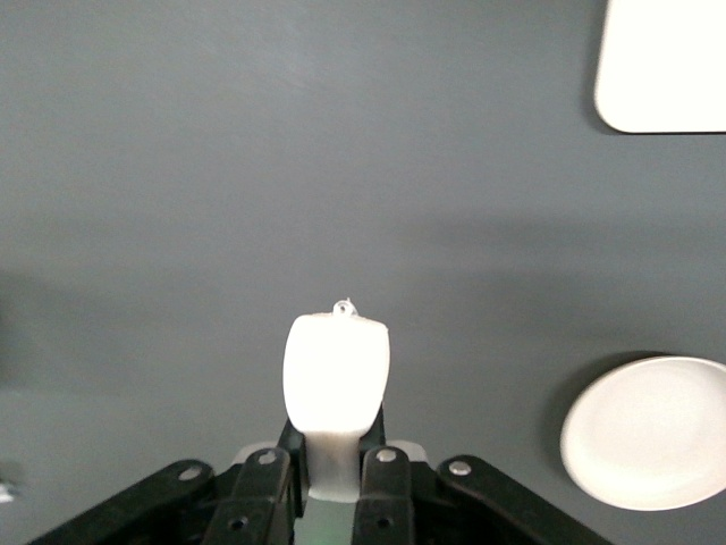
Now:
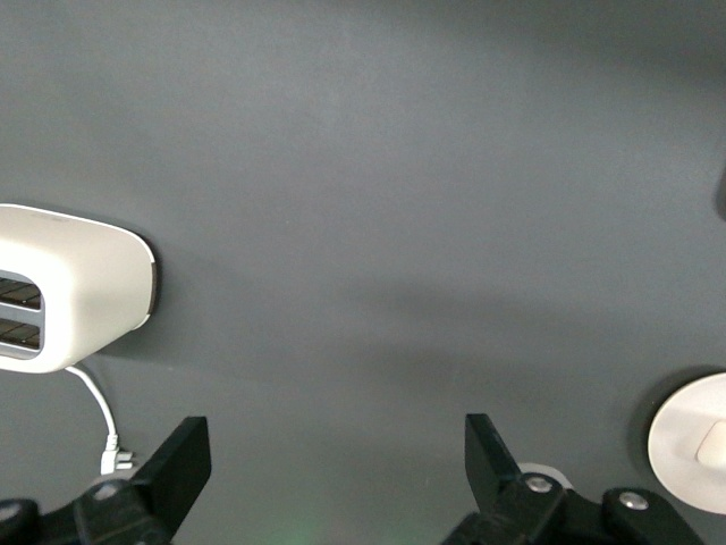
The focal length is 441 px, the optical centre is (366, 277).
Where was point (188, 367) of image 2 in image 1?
[37, 390]
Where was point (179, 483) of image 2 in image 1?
on the gripper
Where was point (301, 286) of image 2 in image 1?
[120, 290]
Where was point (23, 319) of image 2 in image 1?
out of view
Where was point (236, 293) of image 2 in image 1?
[57, 307]
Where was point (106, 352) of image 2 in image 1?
out of view
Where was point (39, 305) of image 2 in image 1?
out of view
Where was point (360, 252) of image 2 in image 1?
[169, 242]
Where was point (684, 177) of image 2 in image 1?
[534, 83]
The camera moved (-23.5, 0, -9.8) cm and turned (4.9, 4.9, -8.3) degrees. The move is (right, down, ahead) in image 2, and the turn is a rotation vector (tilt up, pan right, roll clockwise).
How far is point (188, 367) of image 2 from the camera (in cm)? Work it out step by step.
Same point in image 1: (37, 390)
Lens distortion: small
Without the rotation = (37, 390) rotated by (-4.9, -4.9, 8.3) degrees = (-52, 384)
Disparity in x = -52 - 188 = -240 px
Pixels from centre = -52 - 366 = -418 px
Depth = (focal length * move right - pixels from centre * move ahead) / disparity = (441 * (-23.5) - (-418) * (-9.8)) / (-240) = (-10363.5 - 4096.4) / (-240) = -14459.9 / (-240) = 60.2 cm
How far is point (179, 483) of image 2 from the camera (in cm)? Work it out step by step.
Same point in image 1: it moves with the camera, so can't triangulate
Depth by eye: about 12.9 cm
